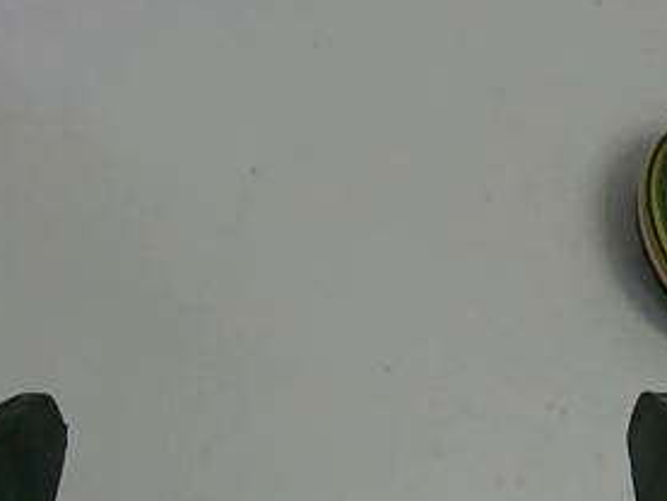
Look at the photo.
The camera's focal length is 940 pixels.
I need to know if the point at (355,42) is closer than 0.9 meters to the camera.
yes
How far off is the point at (309,273) from whoever took this picture, in m? Number only.
0.47
Camera-wise, the point at (646,186) or the point at (85,367), which is closer?
point at (85,367)
What's the camera's distance to the point at (656,15), in m? Number only.
0.61
depth of the point at (552,121)
Measure in m. Number only.
0.55
What's the depth of the point at (612,169) in this frame, in m? Number only.
0.54
how far is it the point at (612,169) to the point at (552,121)
Measure in m. Number only.
0.04
